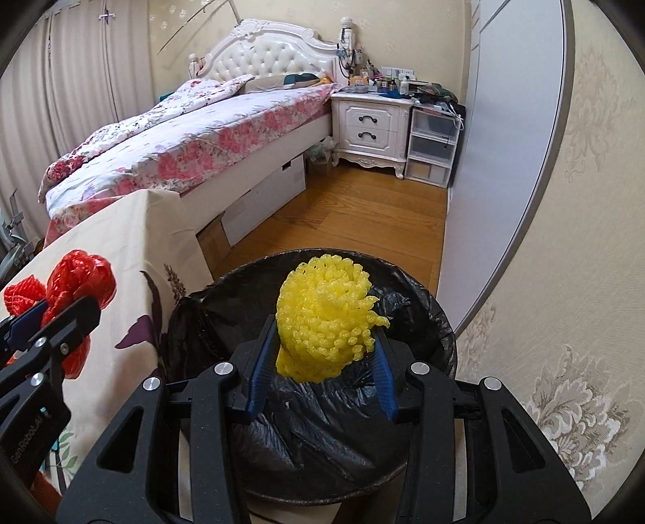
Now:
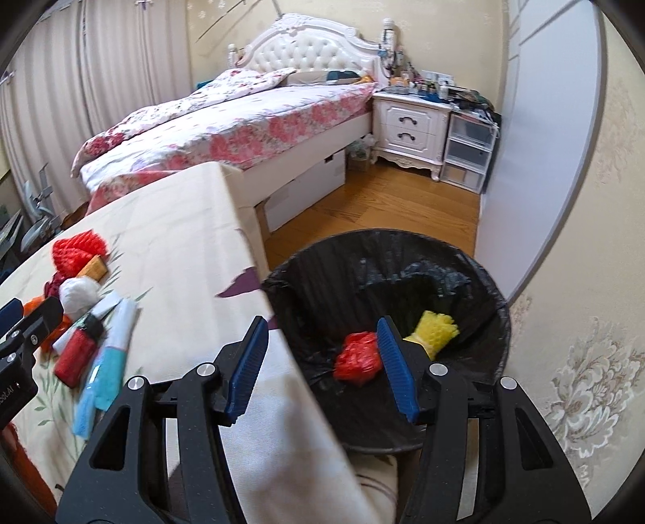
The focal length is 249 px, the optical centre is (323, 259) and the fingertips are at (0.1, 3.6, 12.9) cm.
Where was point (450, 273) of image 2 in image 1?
[388, 294]
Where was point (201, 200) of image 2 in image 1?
[121, 237]
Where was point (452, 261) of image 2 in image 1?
[389, 280]
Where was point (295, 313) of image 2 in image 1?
[211, 347]
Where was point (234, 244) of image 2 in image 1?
[136, 289]
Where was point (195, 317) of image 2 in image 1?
[100, 368]
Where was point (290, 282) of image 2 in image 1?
[209, 313]
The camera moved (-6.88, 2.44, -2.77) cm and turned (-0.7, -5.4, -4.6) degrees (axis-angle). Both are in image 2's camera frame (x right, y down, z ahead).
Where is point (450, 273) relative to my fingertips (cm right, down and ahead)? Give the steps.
Match in image 1: (388, 294)
Lens distortion: too large to triangulate
Depth ≈ 29.0 cm
Right of the camera ≈ 16.3 cm
Down from the camera ≈ 1.8 cm
From the fingertips = (right, down, depth) - fingertips = (16.3, 1.8, 29.0) - (0.1, 3.6, 12.9) = (16.2, -1.8, 16.1) cm
Between the fingers? no
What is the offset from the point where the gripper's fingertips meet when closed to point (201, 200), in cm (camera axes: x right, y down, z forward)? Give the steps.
Match in image 1: (121, 237)
Lens distortion: too large to triangulate
Depth ≈ 27.8 cm
Right of the camera ≈ -15.3 cm
Down from the camera ≈ -7.4 cm
From the fingertips = (right, down, depth) - fingertips = (-15.3, -7.4, 27.8) - (0.1, 3.6, 12.9) = (-15.4, -11.0, 14.9) cm
Between the fingers? no
